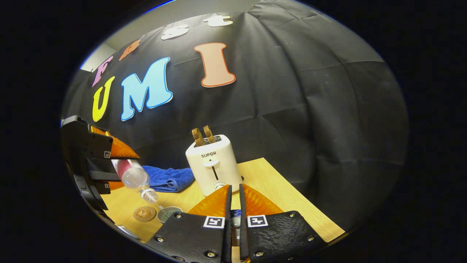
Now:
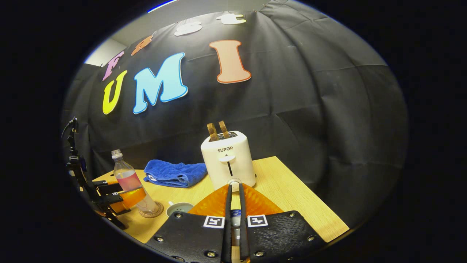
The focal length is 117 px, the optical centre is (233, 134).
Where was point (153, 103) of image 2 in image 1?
[140, 109]
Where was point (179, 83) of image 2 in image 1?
[164, 88]
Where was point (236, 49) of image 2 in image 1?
[221, 52]
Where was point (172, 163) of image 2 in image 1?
[162, 168]
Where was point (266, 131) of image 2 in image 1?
[252, 133]
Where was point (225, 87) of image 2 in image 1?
[210, 90]
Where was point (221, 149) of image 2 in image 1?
[204, 154]
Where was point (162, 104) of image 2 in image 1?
[148, 110]
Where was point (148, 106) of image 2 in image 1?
[135, 113]
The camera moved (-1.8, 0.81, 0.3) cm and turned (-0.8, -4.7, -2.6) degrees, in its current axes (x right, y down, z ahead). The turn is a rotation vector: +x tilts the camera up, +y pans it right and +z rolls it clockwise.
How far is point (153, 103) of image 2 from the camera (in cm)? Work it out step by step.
Same point in image 1: (140, 109)
Lens distortion: too large to triangulate
Depth by eye ≈ 43.2 cm
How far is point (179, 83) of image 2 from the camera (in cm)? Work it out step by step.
Same point in image 1: (164, 88)
Lens distortion: too large to triangulate
Depth by eye ≈ 43.0 cm
